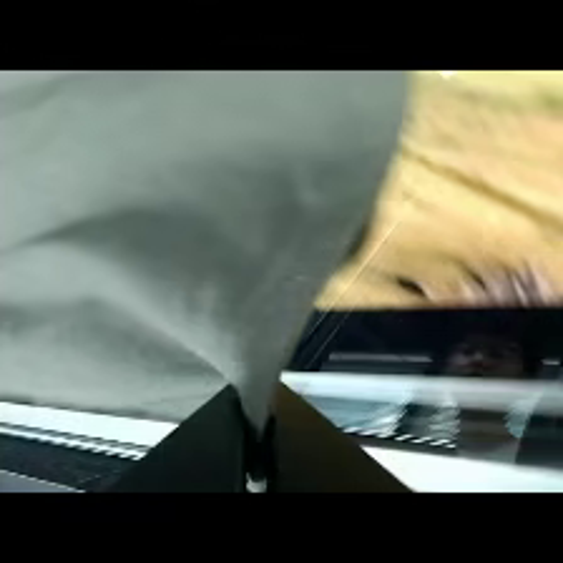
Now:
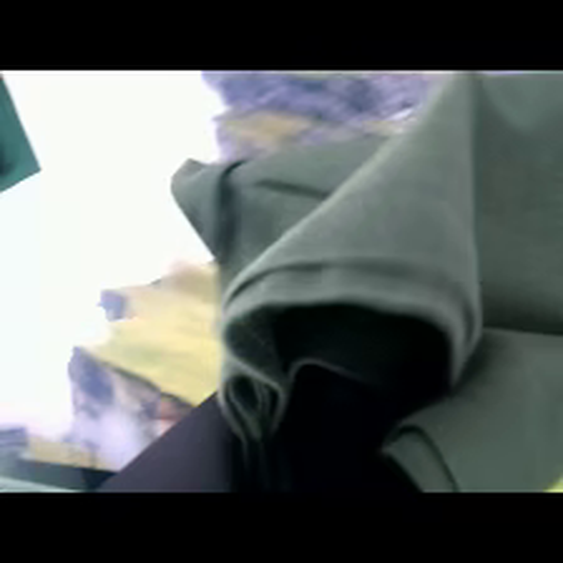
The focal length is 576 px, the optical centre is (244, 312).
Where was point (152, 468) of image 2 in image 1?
on the gripper
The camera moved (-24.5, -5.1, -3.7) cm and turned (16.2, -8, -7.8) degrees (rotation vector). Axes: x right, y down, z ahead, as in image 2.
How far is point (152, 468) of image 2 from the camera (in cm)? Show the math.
Same point in image 1: it moves with the camera, so can't triangulate
Depth ≈ 13.0 cm
